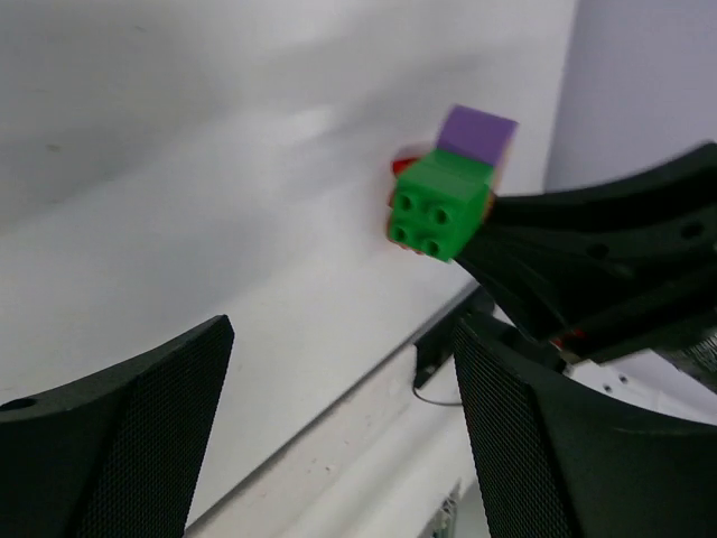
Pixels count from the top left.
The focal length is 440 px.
### If the purple curved lego at (476, 135) were pushed to the left in the image, would it end up nearer the photo's centre?
Yes.

### The purple curved lego at (476, 135) would fall on which page of a book spread, left or right, if the image is printed mirrored?
Left.

